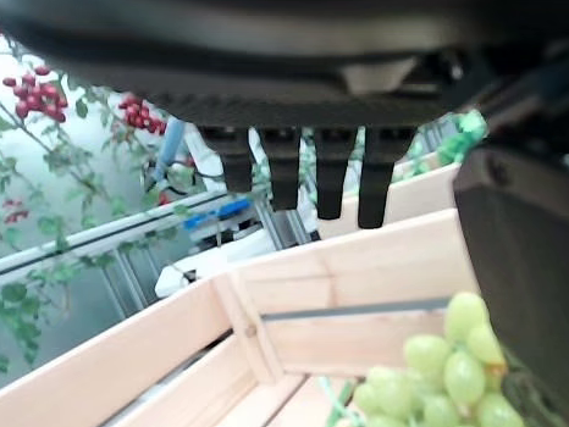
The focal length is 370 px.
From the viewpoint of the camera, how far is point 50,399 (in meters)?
0.294

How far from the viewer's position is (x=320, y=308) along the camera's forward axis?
335mm

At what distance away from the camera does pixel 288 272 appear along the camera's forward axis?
0.348m

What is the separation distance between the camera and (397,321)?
11.25 inches

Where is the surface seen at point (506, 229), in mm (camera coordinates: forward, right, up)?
(68, 42, -3)

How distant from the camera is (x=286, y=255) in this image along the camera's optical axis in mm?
345

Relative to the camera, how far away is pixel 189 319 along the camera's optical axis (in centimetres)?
38.7

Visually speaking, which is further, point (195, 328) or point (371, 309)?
point (195, 328)

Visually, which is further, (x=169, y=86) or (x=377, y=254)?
(x=377, y=254)

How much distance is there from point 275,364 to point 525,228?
0.365 meters

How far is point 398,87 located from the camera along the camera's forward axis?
0.062 m

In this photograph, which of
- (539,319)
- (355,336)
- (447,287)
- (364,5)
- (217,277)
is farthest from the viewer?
(217,277)

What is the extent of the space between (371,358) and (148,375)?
0.676 feet

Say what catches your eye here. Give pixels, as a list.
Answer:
- grapes (432,425)

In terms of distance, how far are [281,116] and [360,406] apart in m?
0.181

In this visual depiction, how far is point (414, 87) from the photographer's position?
0.204 ft

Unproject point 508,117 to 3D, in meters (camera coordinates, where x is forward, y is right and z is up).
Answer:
(0.063, 0.038, 0.016)

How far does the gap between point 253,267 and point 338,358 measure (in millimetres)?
122
